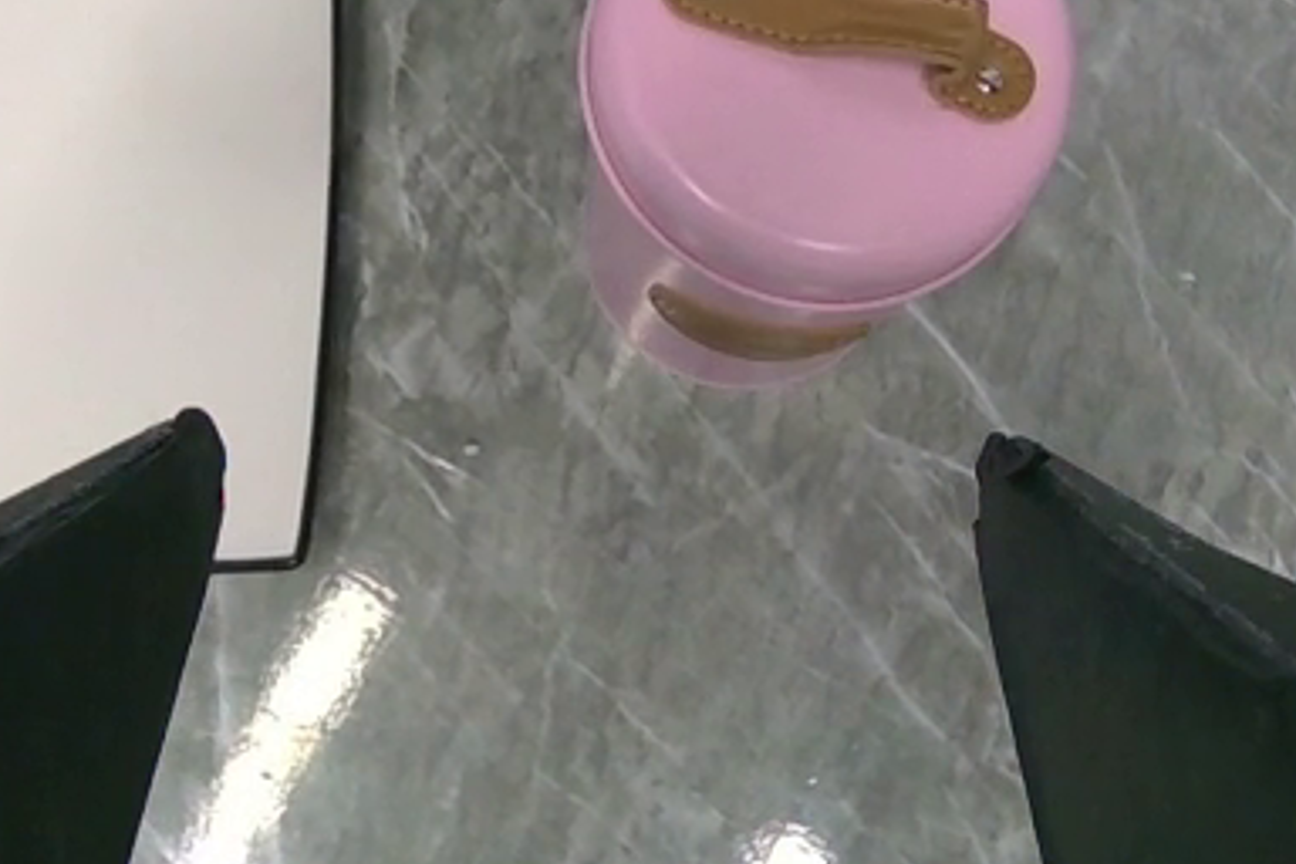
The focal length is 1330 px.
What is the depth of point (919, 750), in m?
0.407
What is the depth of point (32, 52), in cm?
42.1
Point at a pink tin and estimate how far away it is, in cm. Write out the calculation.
Location: (828, 32)
Edges: (585, 102), (1068, 102)
Apparent span = 1068 - 585 = 483 px
Actual span ≈ 9.3 cm
Distance = focal length · actual span / apparent span = 1330 · 9.3 / 483 = 25.6 cm
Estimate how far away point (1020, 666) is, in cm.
13.2
